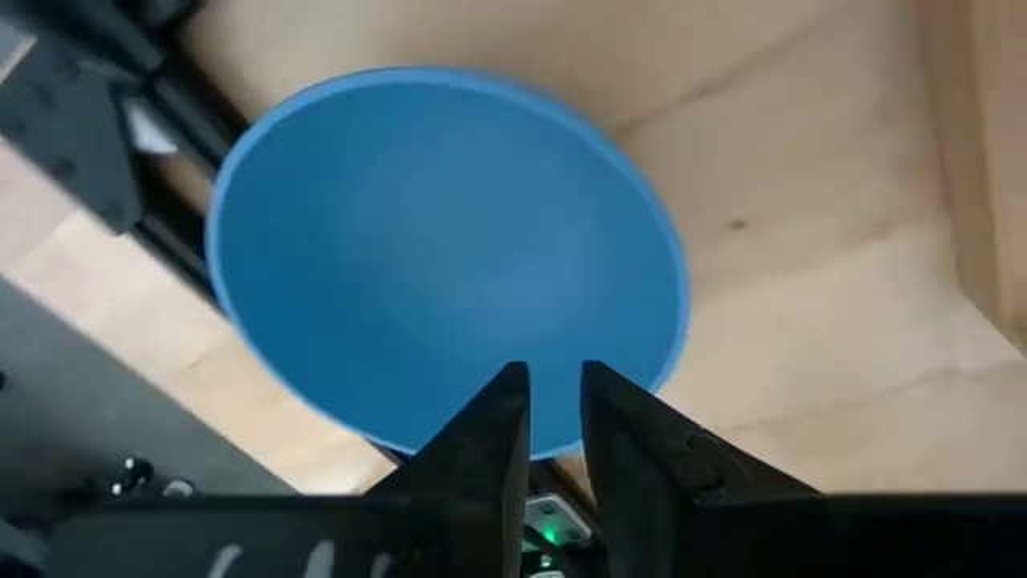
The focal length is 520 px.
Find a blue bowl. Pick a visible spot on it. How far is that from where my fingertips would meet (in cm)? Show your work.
Where the fingertips would meet: pixel (565, 384), depth ≈ 11.0 cm
Blue bowl: pixel (435, 259), depth ≈ 21.7 cm
Ahead = object depth - fingertip depth = 21.7 - 11.0 = 10.7 cm
Right of the fingertips ≈ -4.4 cm
Down from the fingertips ≈ -3.3 cm
Distance = √(ahead² + right² + down²) = √(10.7² + (-4.4)² + (-3.3)²) = 12.0 cm
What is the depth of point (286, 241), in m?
0.178
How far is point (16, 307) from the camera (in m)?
1.479
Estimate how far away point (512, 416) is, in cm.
7.7
